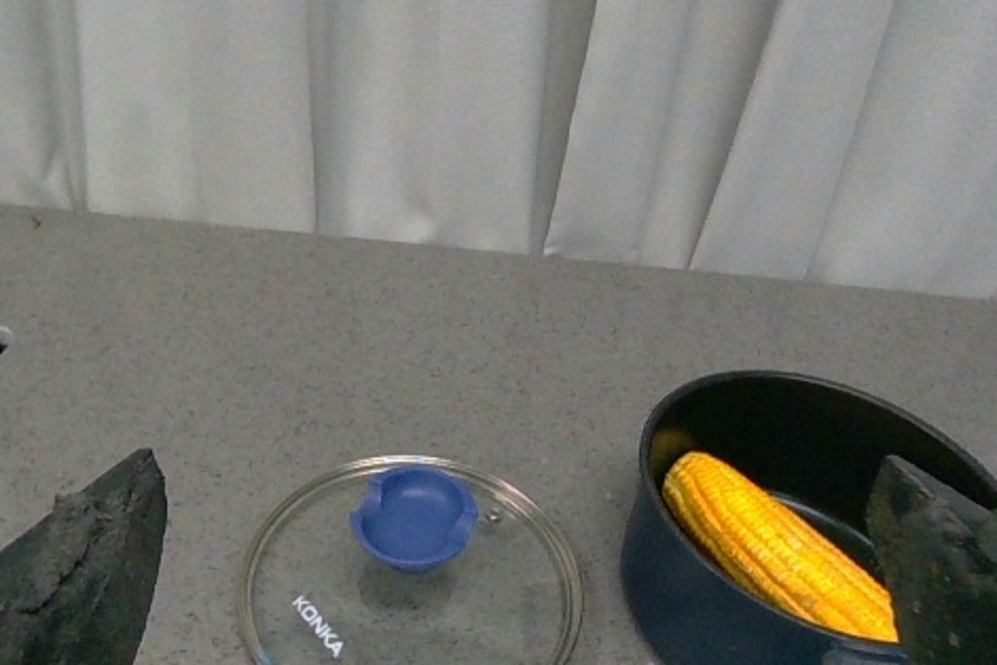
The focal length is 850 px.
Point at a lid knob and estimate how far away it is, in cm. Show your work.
Pixel: (418, 515)
Opposite edges: (367, 493), (467, 543)
Size in pixels = sqrt((467 - 367)**2 + (543 - 493)**2) = 112 px
Actual size ~ 5.5 cm
Distance = focal length * actual size / size in pixels = 850 * 5.5 / 112 = 41.7 cm
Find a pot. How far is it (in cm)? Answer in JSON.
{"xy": [811, 439], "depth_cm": 46.3}
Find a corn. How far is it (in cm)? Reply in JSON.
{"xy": [746, 530], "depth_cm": 39.1}
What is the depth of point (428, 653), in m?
0.40
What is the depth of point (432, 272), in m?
0.70
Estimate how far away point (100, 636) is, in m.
0.08
